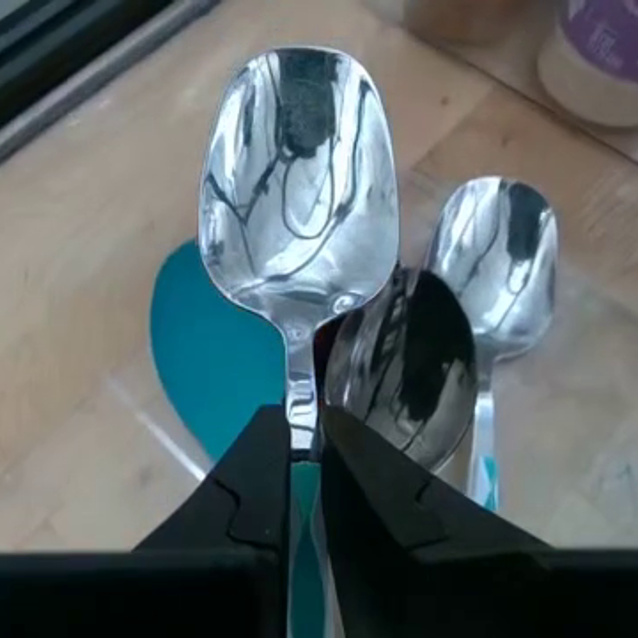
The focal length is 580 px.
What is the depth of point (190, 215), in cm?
19.1
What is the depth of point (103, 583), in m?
0.034
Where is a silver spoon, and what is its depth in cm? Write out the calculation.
Location: (298, 202)
Opposite edges: (201, 253), (396, 253)
Size in pixels = 396 - 201 = 195 px
Real size: about 3.8 cm
Distance = focal length * real size / size in pixels = 580 * 3.8 / 195 = 11.3 cm
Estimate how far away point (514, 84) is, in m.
0.197
